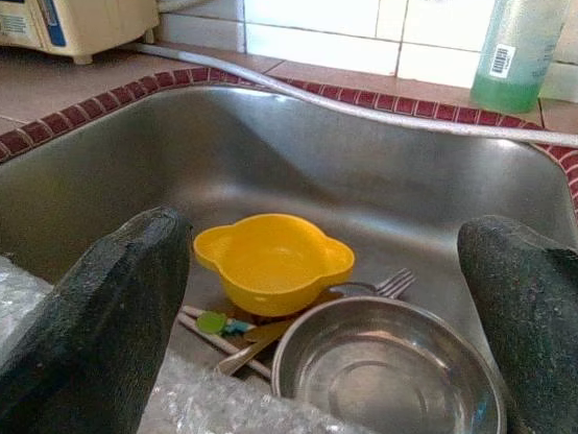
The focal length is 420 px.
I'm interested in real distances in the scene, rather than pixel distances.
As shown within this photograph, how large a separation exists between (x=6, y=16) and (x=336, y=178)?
371 mm

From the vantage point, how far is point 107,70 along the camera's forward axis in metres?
0.46

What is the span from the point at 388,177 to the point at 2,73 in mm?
415

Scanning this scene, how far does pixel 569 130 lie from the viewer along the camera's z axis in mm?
349

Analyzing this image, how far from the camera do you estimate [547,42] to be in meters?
0.34

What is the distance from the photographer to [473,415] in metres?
0.30

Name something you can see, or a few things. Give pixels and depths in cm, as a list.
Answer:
- yellow bowl [270,260]: 41.2 cm
- steel bowl [386,385]: 33.3 cm
- fork [394,285]: 41.2 cm

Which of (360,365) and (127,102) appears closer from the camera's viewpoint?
(360,365)

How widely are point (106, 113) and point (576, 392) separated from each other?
41.3 centimetres

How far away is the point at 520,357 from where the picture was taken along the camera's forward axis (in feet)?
0.24

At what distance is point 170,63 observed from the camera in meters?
0.48

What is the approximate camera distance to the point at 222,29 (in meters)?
0.52

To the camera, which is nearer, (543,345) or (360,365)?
(543,345)

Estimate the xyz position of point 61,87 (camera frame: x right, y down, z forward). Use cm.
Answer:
(-22.3, -12.7, 41.3)

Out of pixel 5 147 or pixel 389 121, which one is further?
pixel 389 121

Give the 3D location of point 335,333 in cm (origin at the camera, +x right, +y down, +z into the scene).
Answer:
(3.9, 9.8, 35.2)

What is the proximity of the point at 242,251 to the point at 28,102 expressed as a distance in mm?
235

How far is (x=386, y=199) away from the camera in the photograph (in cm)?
44.6
